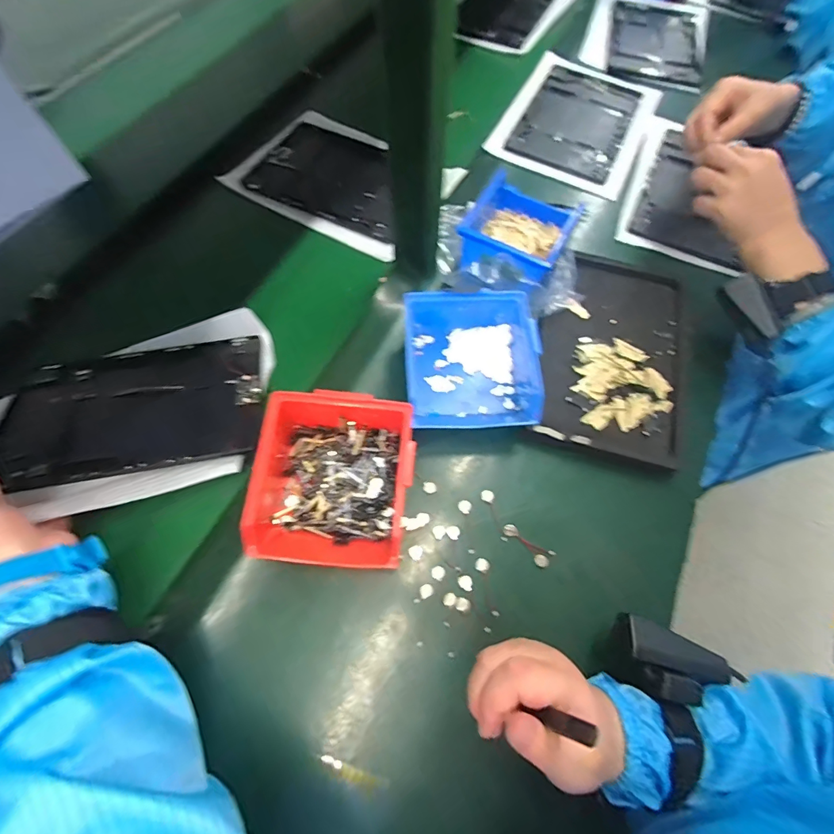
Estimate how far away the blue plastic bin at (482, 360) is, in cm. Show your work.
Edge pixels: (404, 360), (540, 360)
Physical size ≈ 13.6 cm
Apparent size = 540 - 404 = 136 px
Focal length ≈ 410 px
Distance = focal length * physical size / apparent size = 410 * 13.6 / 136 = 41.0 cm
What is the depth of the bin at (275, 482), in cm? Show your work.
Edge pixels: (327, 389), (327, 567)
Physical size ≈ 15.4 cm
Apparent size = 567 - 389 = 178 px
Distance = focal length * physical size / apparent size = 410 * 15.4 / 178 = 35.5 cm
